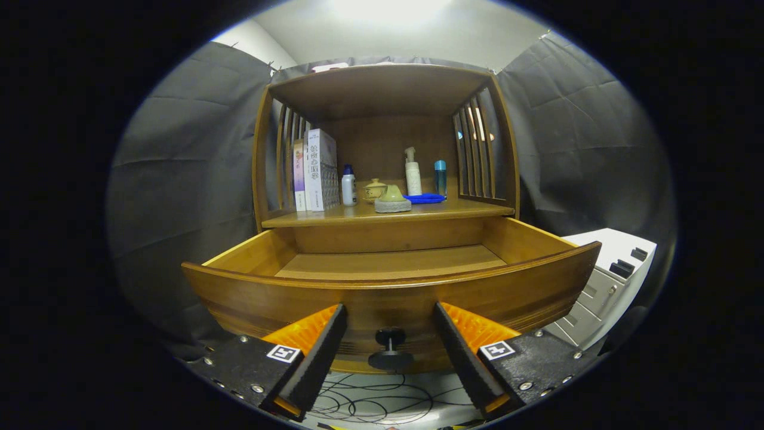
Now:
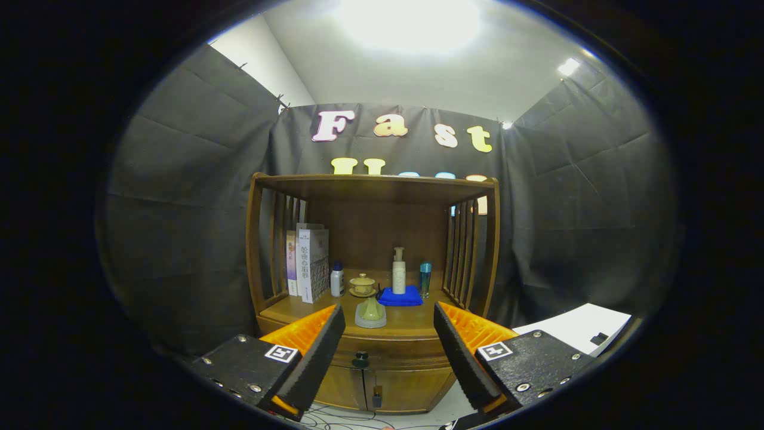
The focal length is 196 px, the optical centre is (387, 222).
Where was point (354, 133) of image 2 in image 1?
hidden
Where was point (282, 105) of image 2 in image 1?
[273, 70]
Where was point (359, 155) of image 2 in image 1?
hidden
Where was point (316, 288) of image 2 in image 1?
[326, 195]
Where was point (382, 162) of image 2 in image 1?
hidden
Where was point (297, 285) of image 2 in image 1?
[305, 195]
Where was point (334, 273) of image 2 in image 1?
[345, 178]
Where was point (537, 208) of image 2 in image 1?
[537, 135]
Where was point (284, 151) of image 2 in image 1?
hidden
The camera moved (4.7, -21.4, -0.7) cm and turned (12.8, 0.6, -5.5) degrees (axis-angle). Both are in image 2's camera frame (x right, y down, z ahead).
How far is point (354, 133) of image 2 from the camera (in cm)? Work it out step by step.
Same point in image 1: hidden, so can't triangulate
Estimated depth: about 126.1 cm
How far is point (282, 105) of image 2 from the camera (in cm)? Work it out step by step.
Same point in image 1: (273, 70)
Lens distortion: too large to triangulate
Estimated depth: about 119.0 cm
